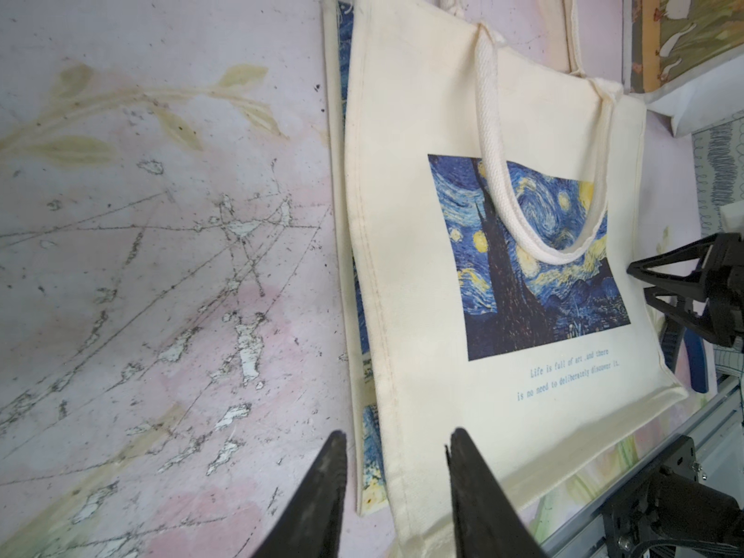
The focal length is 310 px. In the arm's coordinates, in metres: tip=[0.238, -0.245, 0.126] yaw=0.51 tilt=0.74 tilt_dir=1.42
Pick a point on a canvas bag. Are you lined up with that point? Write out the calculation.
Canvas bag: at (514, 347)
Where the gripper would land if lowered vertically: (310, 374)
Error right in the image ~ 0.144 m
Error up in the image ~ 0.009 m
Image right, in the arm's axes = (cos(yaw), sin(yaw)) = (cos(0.51), sin(0.51)) = (0.873, 0.488)
Image up, in the arm's axes = (-sin(yaw), cos(yaw)) = (-0.488, 0.873)
Move = error right * image right + error up * image up = 0.144 * (0.873, 0.488) + 0.009 * (-0.488, 0.873) = (0.121, 0.078) m
New position = tip + move = (0.238, -0.245) + (0.121, 0.078) = (0.359, -0.167) m
Distance to move = sqrt(0.121**2 + 0.078**2) = 0.144 m
Lined up (within 0.02 m)? 0.144 >= 0.02, so no
